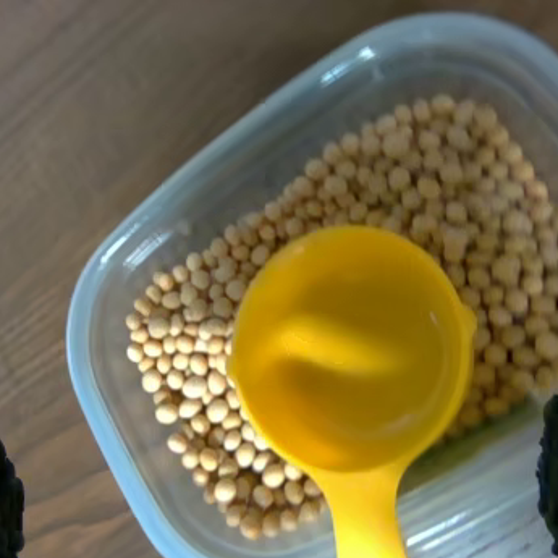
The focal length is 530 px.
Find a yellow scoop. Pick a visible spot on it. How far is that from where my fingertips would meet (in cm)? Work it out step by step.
Where the fingertips would meet: at (258, 480), depth ≈ 9.5 cm
Yellow scoop: at (350, 361), depth ≈ 14.7 cm
Ahead = object depth - fingertip depth = 14.7 - 9.5 = 5.2 cm
Right of the fingertips ≈ 2.5 cm
Down from the fingertips ≈ -1.4 cm
Distance = sqrt(ahead^2 + right^2 + down^2) = sqrt(5.2^2 + 2.5^2 + (-1.4)^2) = 5.9 cm
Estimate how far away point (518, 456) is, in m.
0.125
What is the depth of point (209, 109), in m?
0.235
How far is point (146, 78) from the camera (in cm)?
24.7
